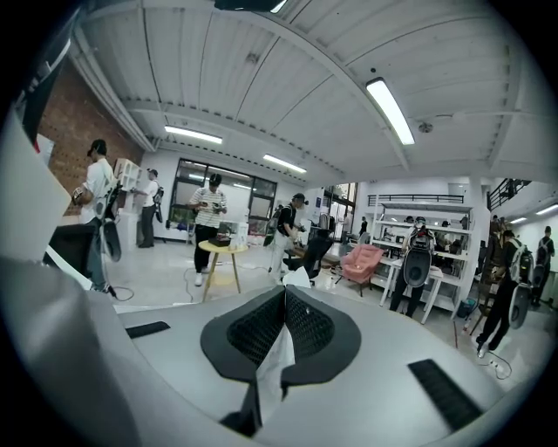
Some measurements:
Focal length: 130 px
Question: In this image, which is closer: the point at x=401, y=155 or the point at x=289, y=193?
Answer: That would be the point at x=401, y=155.

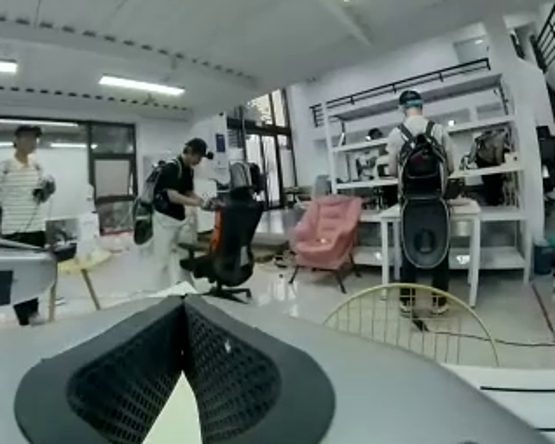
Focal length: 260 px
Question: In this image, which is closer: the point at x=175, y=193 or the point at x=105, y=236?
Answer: That would be the point at x=175, y=193.

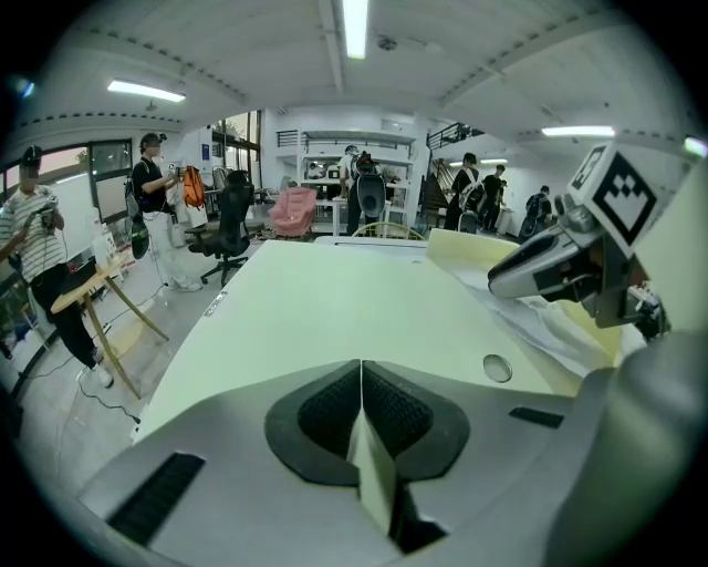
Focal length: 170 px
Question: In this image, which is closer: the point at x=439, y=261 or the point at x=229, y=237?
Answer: That would be the point at x=439, y=261.

